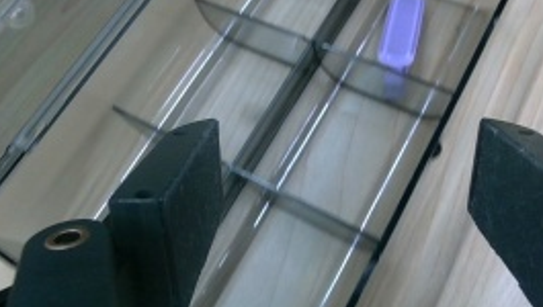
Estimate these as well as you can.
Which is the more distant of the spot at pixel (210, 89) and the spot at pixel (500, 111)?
spot at pixel (210, 89)
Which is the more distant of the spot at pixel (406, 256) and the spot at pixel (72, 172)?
spot at pixel (72, 172)
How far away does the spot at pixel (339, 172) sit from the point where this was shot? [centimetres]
17.7
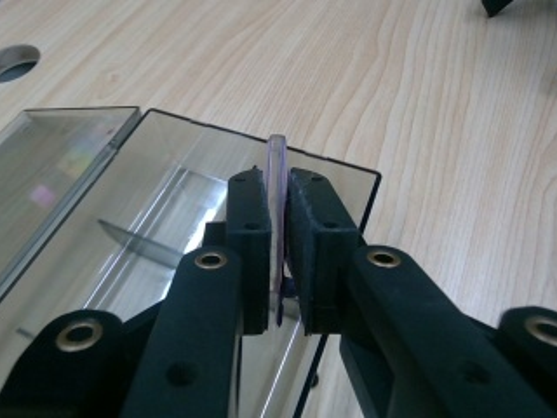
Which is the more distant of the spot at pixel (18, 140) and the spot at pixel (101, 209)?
spot at pixel (18, 140)
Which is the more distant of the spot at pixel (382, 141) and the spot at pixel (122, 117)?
spot at pixel (382, 141)
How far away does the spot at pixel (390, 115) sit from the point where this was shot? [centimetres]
25.2
